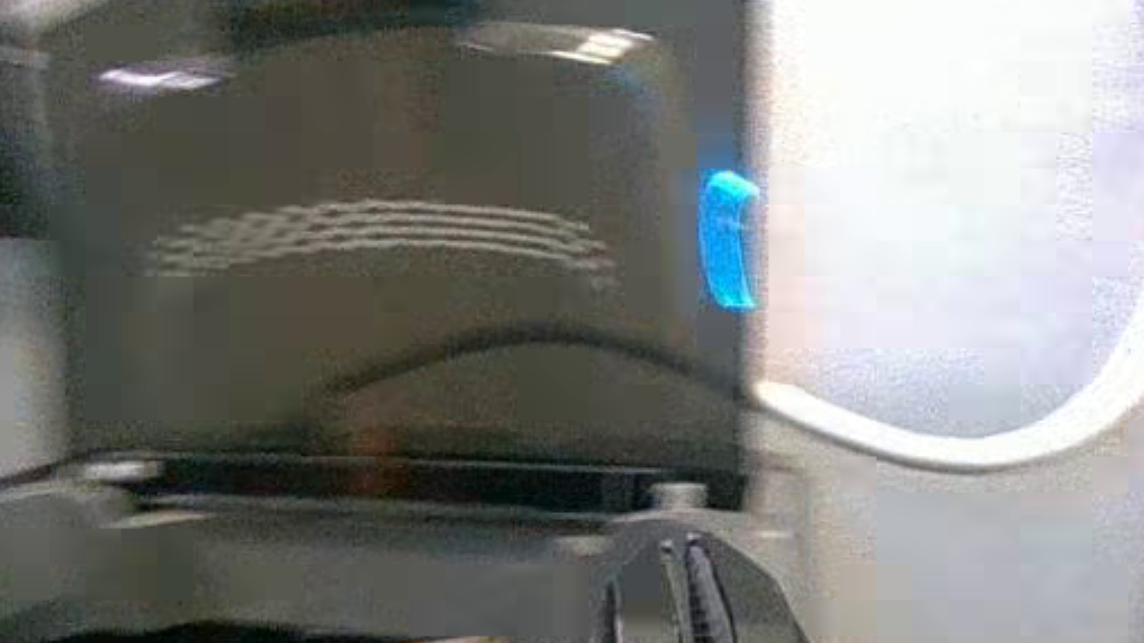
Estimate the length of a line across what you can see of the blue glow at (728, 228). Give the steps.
Actual size ≈ 7.0 cm
Edge pixels: (727, 309), (729, 172)
Apparent size = √((729 - 727)² + (309 - 172)²) = 137 px
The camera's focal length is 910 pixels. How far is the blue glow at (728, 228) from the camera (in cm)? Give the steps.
Depth = focal length × actual size / apparent size = 910 × 7.0 / 137 = 46.5 cm
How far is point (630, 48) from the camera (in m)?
0.45
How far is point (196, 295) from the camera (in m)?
0.53
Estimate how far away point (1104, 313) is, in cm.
56.2
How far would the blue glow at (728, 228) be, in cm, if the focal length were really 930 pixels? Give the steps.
Depth = focal length × actual size / apparent size = 930 × 7.0 / 137 = 47.5 cm
